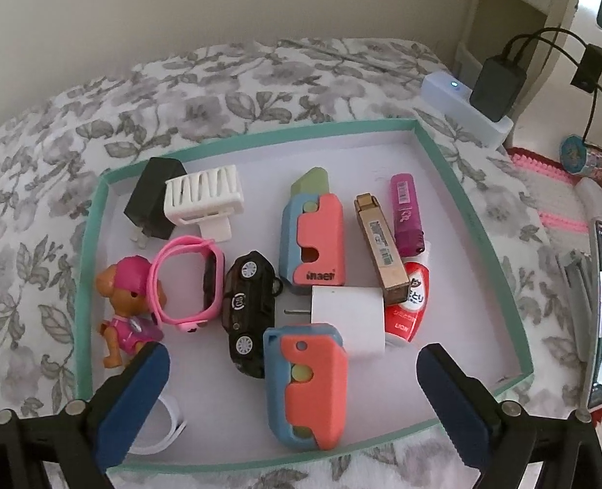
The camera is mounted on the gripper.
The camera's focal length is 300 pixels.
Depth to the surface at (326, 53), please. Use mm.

about 358 mm

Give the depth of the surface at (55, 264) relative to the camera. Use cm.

about 20.7 cm

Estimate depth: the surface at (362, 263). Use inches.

about 8.0 in

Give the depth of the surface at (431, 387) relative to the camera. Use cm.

about 8.9 cm

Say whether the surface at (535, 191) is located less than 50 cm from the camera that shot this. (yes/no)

yes

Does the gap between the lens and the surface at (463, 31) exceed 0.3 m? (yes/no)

yes

